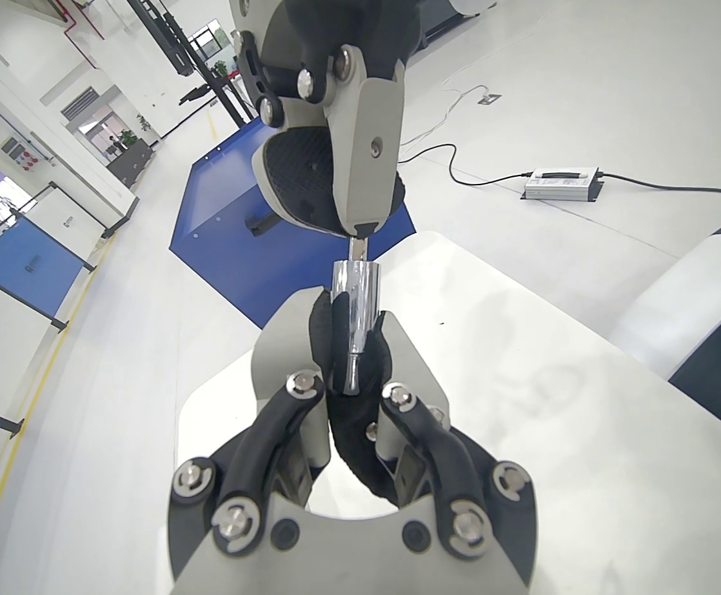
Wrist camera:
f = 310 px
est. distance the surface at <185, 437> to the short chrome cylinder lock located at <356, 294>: 56.2cm
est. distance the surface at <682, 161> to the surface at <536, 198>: 54.8cm
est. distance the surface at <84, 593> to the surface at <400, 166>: 279.4cm
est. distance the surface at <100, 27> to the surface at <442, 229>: 698.9cm
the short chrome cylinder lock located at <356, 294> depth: 11.6cm
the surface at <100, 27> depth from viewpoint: 472.1cm
